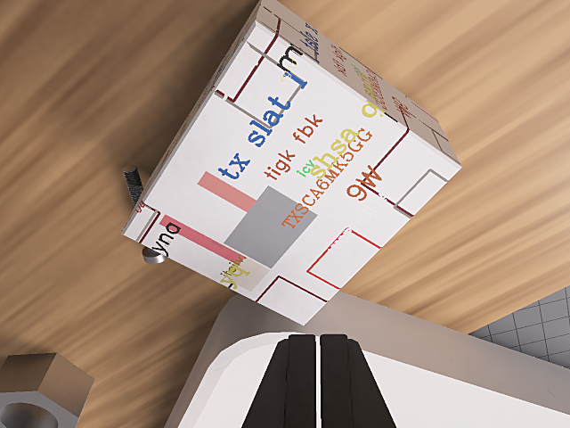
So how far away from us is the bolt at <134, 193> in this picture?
Roughly 6.9 inches
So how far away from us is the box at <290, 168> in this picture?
Roughly 5.4 inches
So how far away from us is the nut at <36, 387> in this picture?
Roughly 8.5 inches
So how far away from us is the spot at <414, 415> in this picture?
Roughly 9.7 inches
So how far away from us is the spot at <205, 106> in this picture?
Roughly 5.0 inches
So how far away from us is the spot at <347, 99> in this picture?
Roughly 4.9 inches
